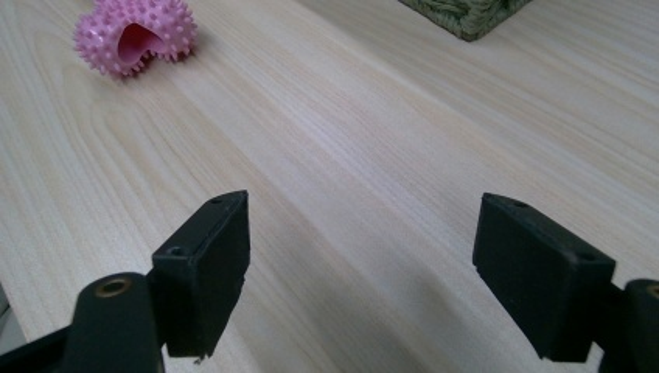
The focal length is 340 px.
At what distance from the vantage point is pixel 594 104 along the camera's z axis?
0.518 ft

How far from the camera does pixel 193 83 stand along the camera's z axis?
7.07 inches

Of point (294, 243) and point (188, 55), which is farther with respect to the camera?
point (188, 55)

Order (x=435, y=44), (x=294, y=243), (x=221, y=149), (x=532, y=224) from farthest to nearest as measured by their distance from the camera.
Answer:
1. (x=435, y=44)
2. (x=221, y=149)
3. (x=294, y=243)
4. (x=532, y=224)

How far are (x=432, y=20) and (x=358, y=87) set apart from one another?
64mm

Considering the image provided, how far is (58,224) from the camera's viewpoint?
146 mm

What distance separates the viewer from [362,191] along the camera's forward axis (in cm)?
14.5

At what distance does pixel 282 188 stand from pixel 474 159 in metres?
0.086

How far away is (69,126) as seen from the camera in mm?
171

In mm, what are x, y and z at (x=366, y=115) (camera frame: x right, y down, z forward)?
(18, -34, 163)

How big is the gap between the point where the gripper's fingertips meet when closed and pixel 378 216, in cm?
3.0

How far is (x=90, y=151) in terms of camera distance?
163 mm

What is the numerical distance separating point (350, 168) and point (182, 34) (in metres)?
0.113

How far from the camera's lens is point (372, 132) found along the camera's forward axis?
15.8 centimetres

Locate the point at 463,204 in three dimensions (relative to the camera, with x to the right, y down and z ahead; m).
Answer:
(0.056, 0.008, 0.140)

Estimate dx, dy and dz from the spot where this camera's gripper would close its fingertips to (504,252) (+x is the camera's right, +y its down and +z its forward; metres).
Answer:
(0.035, 0.010, -0.027)

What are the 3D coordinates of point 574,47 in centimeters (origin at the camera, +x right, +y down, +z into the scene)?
(12.8, -7.2, 17.5)

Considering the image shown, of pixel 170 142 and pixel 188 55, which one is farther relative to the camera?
pixel 188 55

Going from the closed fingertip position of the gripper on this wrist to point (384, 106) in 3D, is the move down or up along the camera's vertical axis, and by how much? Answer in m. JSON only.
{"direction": "up", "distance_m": 0.045}

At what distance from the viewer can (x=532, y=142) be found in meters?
0.151

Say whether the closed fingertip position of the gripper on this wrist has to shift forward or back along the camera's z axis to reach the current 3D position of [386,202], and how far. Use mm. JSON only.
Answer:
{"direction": "forward", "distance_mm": 29}

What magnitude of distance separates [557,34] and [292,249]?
179mm

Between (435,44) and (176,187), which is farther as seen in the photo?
(435,44)

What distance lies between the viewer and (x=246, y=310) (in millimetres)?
126

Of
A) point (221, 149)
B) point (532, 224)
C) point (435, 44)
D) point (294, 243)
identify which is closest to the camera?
point (532, 224)

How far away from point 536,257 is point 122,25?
0.198 metres

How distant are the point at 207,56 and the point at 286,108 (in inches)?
2.41
